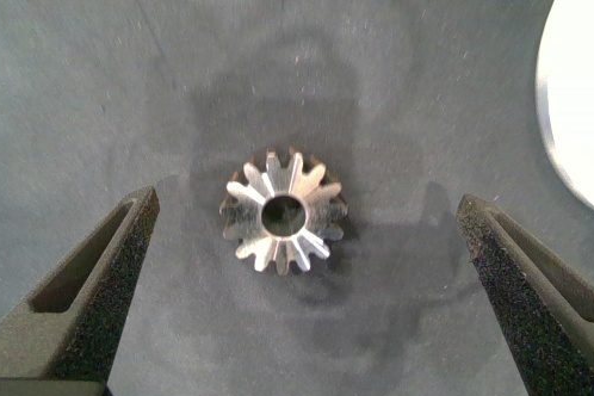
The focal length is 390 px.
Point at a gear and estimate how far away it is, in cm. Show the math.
Position in the image: (282, 210)
Edge pixels: (227, 218), (346, 205)
Size in pixels = √((346 − 227)² + (218 − 205)²) = 120 px
Real size ≈ 4.1 cm
Depth = focal length × real size ÷ size in pixels = 390 × 4.1 ÷ 120 = 13.3 cm
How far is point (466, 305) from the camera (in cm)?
17.3
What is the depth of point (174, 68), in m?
0.14
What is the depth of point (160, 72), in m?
0.14
